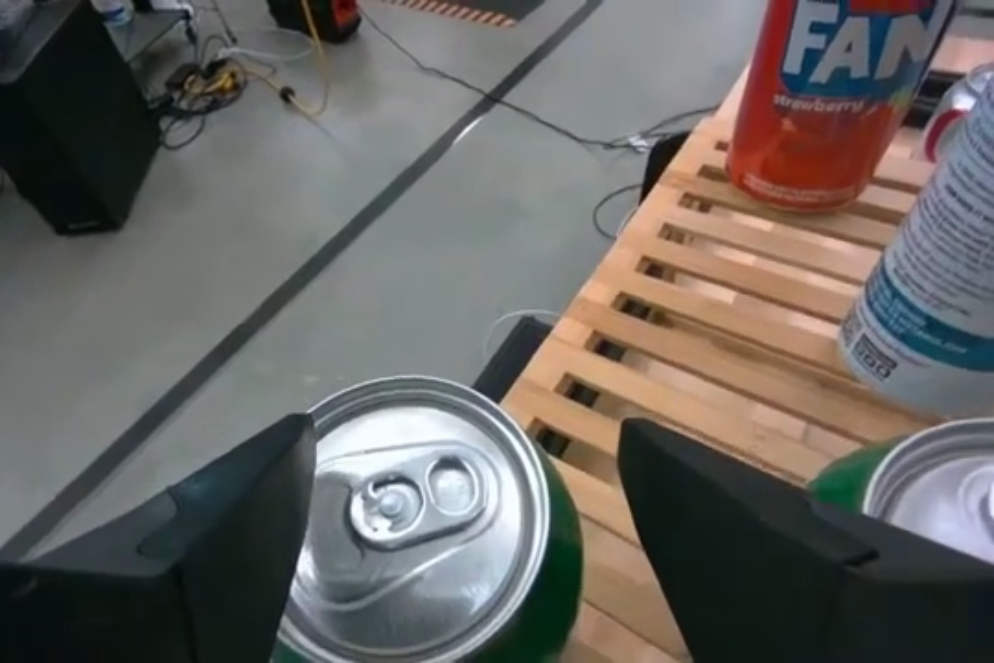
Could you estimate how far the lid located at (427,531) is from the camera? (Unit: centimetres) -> approximately 9.7 centimeters
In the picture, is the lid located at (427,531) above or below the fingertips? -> below
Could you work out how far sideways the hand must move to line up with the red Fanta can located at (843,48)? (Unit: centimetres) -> right 15.5 centimeters
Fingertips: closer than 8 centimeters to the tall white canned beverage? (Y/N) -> N
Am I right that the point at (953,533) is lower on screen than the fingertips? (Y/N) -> Y
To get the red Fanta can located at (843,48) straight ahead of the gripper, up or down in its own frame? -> up
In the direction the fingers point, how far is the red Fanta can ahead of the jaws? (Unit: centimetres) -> approximately 15.6 centimeters
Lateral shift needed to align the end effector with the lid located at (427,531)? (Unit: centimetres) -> left 0.8 centimeters
